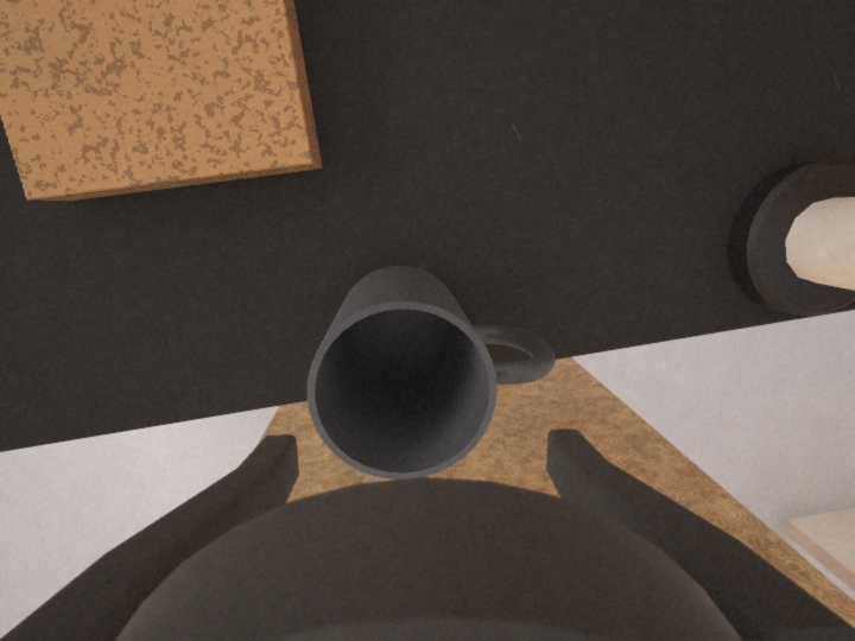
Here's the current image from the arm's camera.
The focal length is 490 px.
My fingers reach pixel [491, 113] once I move 39 mm to the right, 121 mm up and 160 mm forward.
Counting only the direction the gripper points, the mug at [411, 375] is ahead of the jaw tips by 157 mm.
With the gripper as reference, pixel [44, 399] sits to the left.
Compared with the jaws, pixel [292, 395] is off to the left.
